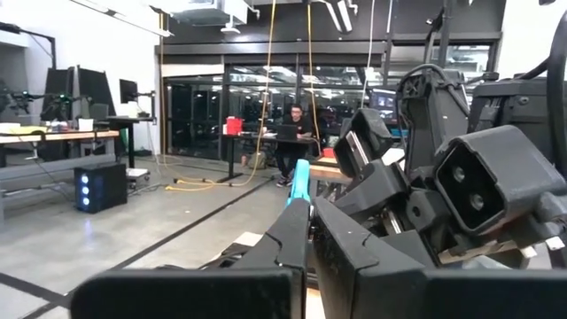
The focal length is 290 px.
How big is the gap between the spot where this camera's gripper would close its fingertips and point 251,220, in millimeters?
3149

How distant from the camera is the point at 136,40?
5156 mm

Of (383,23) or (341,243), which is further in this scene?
(383,23)

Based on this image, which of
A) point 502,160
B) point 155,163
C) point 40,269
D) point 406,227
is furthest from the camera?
point 155,163

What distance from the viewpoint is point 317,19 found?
4.610 metres

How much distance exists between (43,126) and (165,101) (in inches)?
109.09

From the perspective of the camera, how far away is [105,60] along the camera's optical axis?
4.674m

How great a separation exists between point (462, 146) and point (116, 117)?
13.395ft

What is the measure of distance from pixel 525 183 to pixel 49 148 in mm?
4051

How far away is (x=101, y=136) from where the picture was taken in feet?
10.798

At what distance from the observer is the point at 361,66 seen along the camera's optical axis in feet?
14.954

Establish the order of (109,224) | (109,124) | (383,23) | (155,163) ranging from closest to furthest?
(109,224) → (109,124) → (383,23) → (155,163)

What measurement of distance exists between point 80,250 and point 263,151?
3285 millimetres

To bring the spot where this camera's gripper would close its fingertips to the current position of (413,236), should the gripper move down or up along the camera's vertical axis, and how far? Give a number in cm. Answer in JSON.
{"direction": "down", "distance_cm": 2.3}

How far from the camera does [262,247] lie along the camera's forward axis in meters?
0.066

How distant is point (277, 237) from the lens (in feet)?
0.235

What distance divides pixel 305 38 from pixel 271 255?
5111mm

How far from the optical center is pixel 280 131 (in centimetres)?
450.1

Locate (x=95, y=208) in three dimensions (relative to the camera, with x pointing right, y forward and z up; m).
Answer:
(-2.101, 3.142, -0.513)

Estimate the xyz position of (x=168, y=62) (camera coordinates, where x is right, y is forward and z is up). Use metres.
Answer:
(-2.242, 5.490, 1.921)

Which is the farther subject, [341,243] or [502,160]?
[502,160]

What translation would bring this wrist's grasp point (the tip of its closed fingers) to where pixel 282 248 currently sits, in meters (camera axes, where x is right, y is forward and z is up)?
(-0.011, -0.043, -0.001)

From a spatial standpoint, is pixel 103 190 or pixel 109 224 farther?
pixel 103 190

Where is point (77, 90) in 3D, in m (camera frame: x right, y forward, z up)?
(-2.455, 3.351, 0.844)

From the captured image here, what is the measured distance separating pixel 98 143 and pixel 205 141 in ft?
7.305

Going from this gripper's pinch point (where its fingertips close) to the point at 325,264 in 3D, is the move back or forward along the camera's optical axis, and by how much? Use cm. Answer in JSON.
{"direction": "back", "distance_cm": 2.8}

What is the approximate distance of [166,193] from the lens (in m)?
3.957
